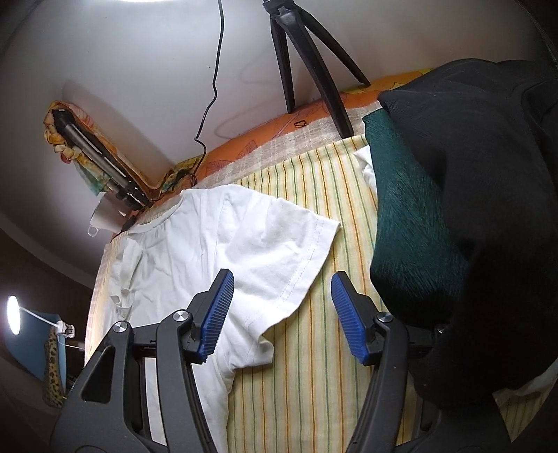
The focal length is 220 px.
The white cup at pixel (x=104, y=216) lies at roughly 415 mm from the camera.
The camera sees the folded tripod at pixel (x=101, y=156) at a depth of 287 mm.
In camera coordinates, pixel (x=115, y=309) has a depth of 258 mm.
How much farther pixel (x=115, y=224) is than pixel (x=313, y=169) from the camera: 255 mm.
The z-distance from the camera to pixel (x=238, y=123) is 316 mm.
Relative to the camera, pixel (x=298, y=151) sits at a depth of 223 mm.
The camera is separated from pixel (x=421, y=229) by 68 mm.
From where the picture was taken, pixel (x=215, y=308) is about 81 mm away.
